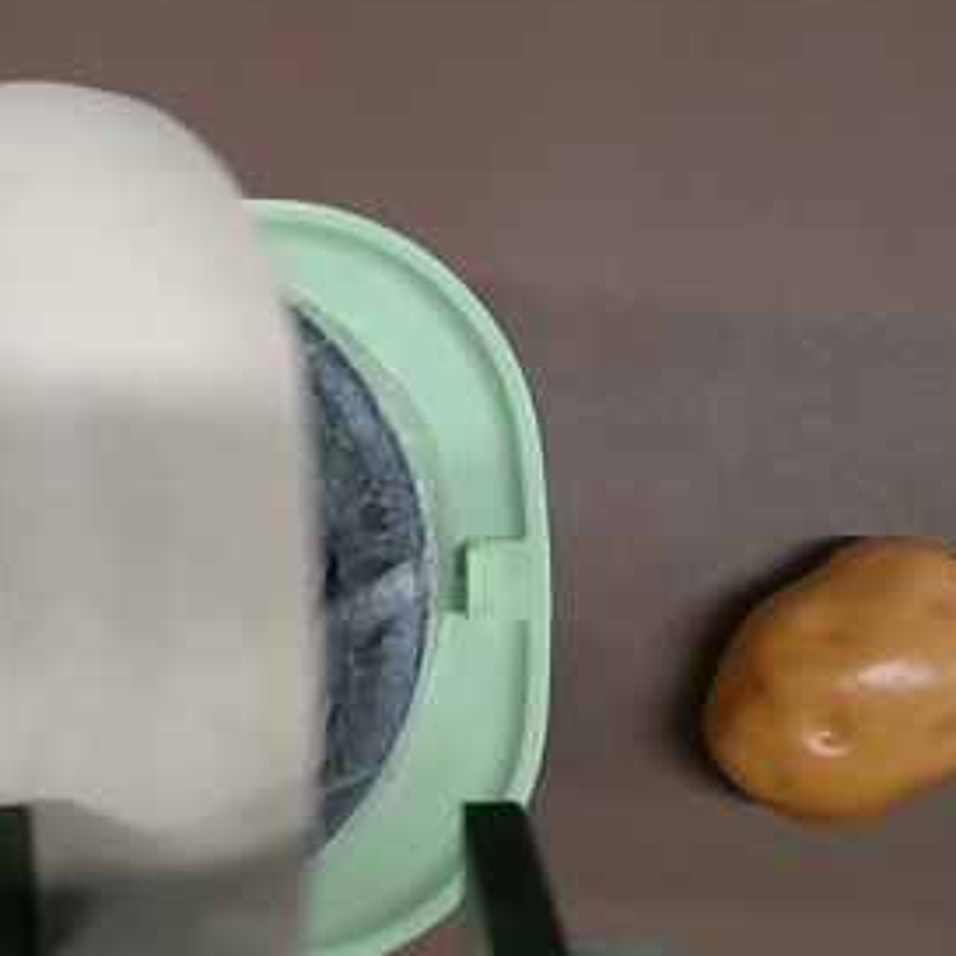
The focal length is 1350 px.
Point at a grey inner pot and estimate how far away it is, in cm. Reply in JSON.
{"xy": [376, 551], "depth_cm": 26.7}
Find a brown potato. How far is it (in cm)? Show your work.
Pixel: (852, 698)
Edges: (792, 587), (926, 783)
Span in the image = √((926 − 792)² + (783 − 587)²) = 237 px
Real span ≈ 6.4 cm
Distance = focal length × real span / span in the image = 1350 × 6.4 / 237 = 36.5 cm
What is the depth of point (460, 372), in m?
0.272
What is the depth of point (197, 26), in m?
0.458
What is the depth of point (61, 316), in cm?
15.2
